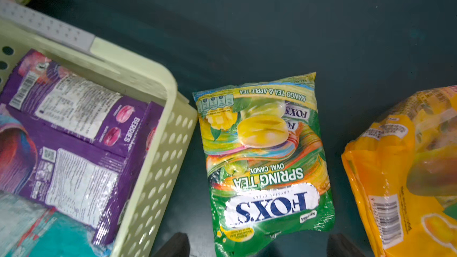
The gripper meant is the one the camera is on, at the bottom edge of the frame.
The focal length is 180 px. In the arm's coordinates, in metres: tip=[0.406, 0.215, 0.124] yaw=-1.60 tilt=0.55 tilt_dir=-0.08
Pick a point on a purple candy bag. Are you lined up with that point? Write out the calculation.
Purple candy bag: at (88, 111)
Spot straight below the gripper: (253, 201)
Offset right in the image ~ -0.154 m
Offset up in the image ~ 0.082 m
Image right, in the arm's axes = (cos(yaw), sin(yaw)) = (cos(-1.60), sin(-1.60)) = (-0.029, -1.000)
Image up, in the arm's axes = (-sin(yaw), cos(yaw)) = (1.000, -0.029)
Move = offset right * image right + offset up * image up = -0.154 * (-0.029, -1.000) + 0.082 * (1.000, -0.029) = (0.086, 0.152) m
Goal = tip + move = (0.406, 0.215) + (0.086, 0.152) = (0.492, 0.367) m
Length of the move = sqrt(0.086**2 + 0.152**2) = 0.175 m
Lined up (within 0.02 m)? 0.175 >= 0.02, so no
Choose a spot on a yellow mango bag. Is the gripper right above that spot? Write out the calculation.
Yellow mango bag: at (423, 165)
Spot straight below the gripper: (253, 201)
Offset right in the image ~ 0.156 m
Offset up in the image ~ 0.039 m
Image right, in the arm's axes = (cos(yaw), sin(yaw)) = (cos(-1.60), sin(-1.60)) = (-0.029, -1.000)
Image up, in the arm's axes = (-sin(yaw), cos(yaw)) = (1.000, -0.029)
Move = offset right * image right + offset up * image up = 0.156 * (-0.029, -1.000) + 0.039 * (1.000, -0.029) = (0.034, -0.157) m
Goal = tip + move = (0.406, 0.215) + (0.034, -0.157) = (0.440, 0.058) m
Length of the move = sqrt(0.034**2 + (-0.157)**2) = 0.161 m
Lined up (within 0.02 m)? 0.161 >= 0.02, so no
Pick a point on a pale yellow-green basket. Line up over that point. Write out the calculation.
Pale yellow-green basket: at (140, 77)
Spot straight below the gripper: (253, 201)
Offset right in the image ~ -0.085 m
Offset up in the image ~ 0.098 m
Image right, in the arm's axes = (cos(yaw), sin(yaw)) = (cos(-1.60), sin(-1.60)) = (-0.029, -1.000)
Image up, in the arm's axes = (-sin(yaw), cos(yaw)) = (1.000, -0.029)
Move = offset right * image right + offset up * image up = -0.085 * (-0.029, -1.000) + 0.098 * (1.000, -0.029) = (0.100, 0.082) m
Goal = tip + move = (0.406, 0.215) + (0.100, 0.082) = (0.506, 0.297) m
Length of the move = sqrt(0.100**2 + 0.082**2) = 0.129 m
Already lined up (within 0.02 m)? 0.129 >= 0.02, so no
